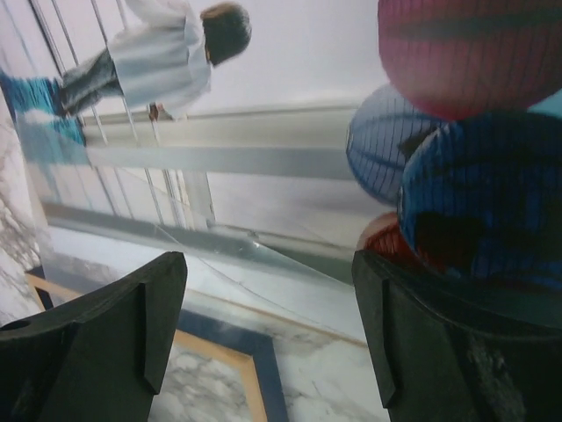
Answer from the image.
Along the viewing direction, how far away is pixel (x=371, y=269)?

12.2 centimeters

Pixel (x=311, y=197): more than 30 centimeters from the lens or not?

no

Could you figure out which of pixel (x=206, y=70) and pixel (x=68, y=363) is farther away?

pixel (x=206, y=70)

